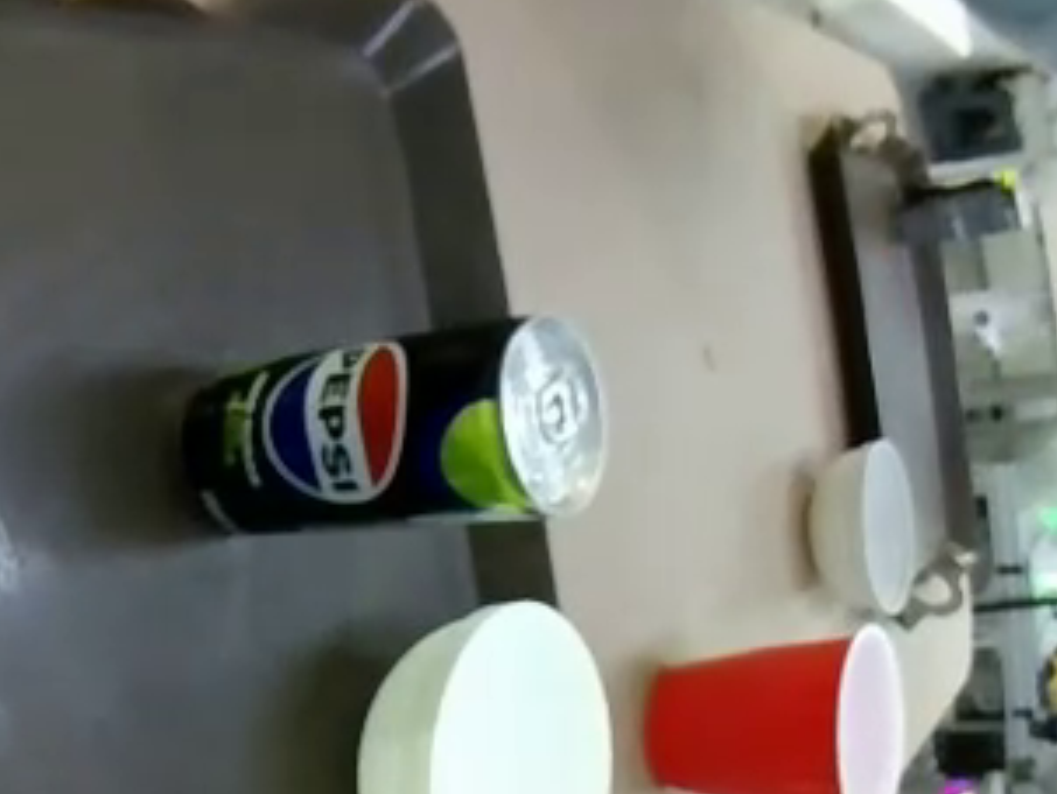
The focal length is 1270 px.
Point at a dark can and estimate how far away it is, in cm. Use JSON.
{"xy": [477, 421], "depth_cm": 29.7}
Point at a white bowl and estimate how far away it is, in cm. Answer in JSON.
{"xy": [488, 753], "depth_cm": 39.7}
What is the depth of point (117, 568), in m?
0.347
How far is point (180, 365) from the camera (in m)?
0.371
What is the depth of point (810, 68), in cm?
90.0
